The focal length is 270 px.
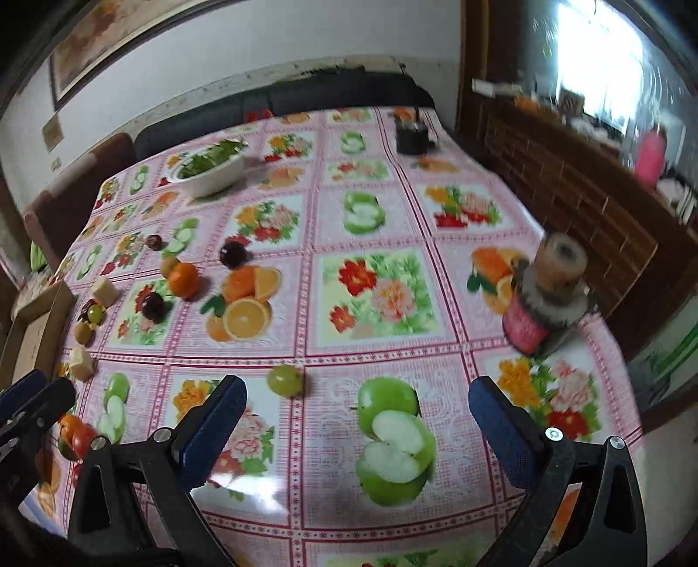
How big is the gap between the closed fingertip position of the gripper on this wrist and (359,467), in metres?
0.064

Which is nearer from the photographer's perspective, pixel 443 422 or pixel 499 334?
pixel 443 422

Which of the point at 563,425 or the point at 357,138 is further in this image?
the point at 357,138

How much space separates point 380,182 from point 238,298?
242 mm

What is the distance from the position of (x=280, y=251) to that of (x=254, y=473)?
0.210 metres

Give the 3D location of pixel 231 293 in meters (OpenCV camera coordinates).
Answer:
(-0.118, -0.007, 0.238)

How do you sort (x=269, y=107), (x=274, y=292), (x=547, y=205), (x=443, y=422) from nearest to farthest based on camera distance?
(x=443, y=422)
(x=274, y=292)
(x=547, y=205)
(x=269, y=107)

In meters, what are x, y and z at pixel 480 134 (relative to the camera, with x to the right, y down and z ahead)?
(0.643, -0.856, 1.082)

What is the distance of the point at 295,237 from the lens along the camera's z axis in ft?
0.931

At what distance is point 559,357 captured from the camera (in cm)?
17.1

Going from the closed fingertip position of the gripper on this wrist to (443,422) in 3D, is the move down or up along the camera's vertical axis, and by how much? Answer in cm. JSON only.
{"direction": "down", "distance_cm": 4.3}

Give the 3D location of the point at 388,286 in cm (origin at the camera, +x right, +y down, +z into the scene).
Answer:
(2.8, -1.2, 23.1)

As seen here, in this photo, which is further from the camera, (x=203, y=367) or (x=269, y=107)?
(x=269, y=107)

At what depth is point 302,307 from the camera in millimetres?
223

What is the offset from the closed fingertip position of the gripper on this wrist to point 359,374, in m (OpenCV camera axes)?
(0.001, 0.015, 0.054)

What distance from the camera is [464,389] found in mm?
169

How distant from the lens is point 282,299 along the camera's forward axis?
0.753ft

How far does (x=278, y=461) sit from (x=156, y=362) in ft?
0.484

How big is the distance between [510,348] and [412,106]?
4.981ft

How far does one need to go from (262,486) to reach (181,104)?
6.566ft

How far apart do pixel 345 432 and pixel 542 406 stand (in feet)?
0.471

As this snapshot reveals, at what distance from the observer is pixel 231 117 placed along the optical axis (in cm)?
110.9

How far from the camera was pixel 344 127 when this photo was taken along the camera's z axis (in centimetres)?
47.0

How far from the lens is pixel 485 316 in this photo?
206 millimetres

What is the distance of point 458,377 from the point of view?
175 mm

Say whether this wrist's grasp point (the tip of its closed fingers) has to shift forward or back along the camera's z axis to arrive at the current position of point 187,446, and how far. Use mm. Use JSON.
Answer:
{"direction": "back", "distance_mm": 70}

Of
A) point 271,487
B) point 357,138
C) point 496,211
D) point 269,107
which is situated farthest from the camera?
point 269,107
